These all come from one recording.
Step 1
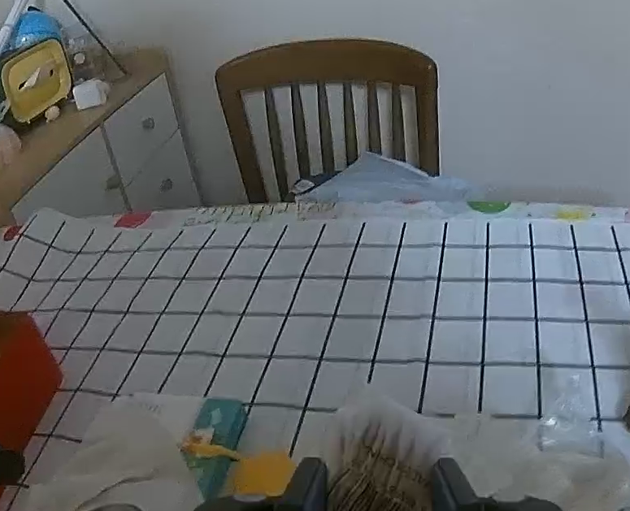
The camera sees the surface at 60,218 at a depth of 659 mm.
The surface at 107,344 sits 493 mm from the camera.
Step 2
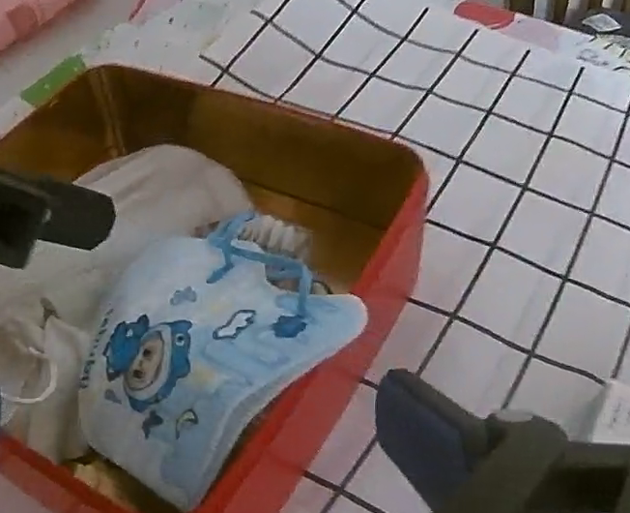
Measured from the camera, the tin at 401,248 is 278 mm away.
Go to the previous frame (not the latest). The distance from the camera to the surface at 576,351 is 390 mm.
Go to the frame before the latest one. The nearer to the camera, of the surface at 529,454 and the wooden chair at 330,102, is the surface at 529,454.
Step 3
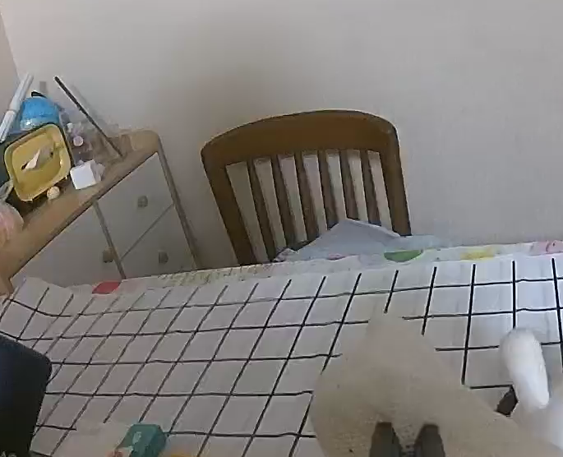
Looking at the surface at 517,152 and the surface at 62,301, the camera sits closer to the surface at 62,301.
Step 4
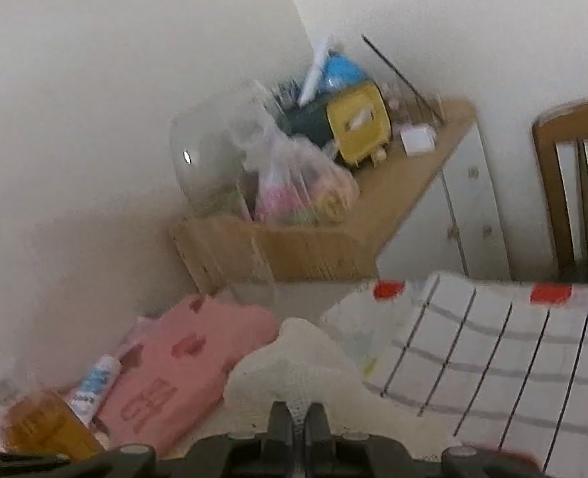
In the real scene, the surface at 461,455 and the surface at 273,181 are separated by 643 mm, point to point.
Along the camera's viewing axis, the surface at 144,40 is 795 mm out.
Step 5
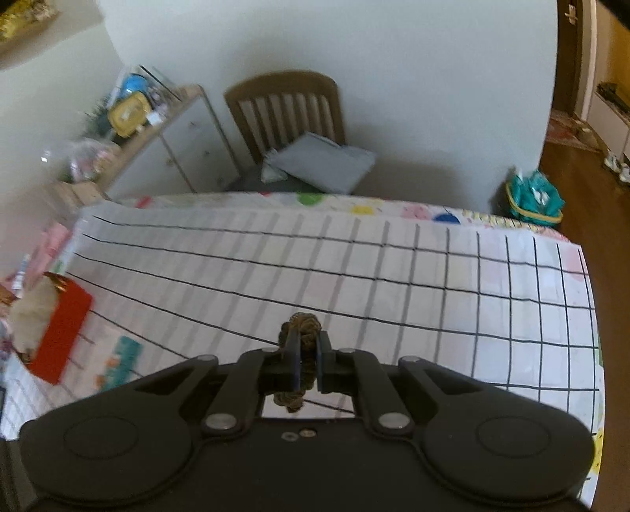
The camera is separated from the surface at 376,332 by 277 mm.
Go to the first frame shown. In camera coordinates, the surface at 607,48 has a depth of 1058 mm.
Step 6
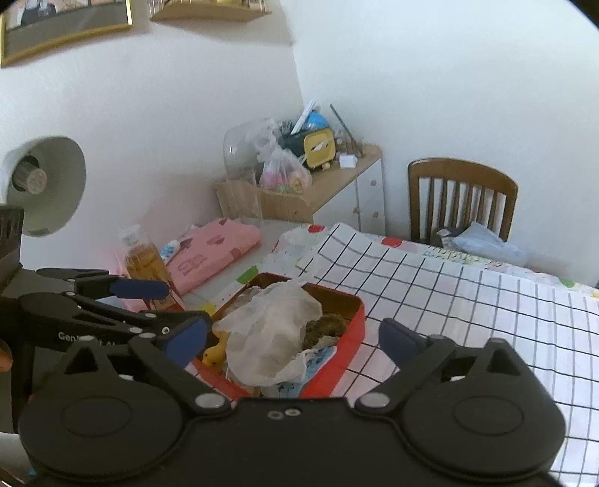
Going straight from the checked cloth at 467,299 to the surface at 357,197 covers 622 mm.
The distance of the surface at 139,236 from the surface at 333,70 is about 1051 mm.
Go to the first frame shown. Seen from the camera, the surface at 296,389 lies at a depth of 412 mm.
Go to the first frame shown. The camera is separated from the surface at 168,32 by 1220 mm.
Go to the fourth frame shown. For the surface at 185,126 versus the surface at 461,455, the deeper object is the surface at 185,126.
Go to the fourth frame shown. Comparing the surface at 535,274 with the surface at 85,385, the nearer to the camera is the surface at 85,385.
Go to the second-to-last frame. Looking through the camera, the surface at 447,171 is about 1006 mm away.
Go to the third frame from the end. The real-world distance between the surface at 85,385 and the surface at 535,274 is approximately 1043 mm.
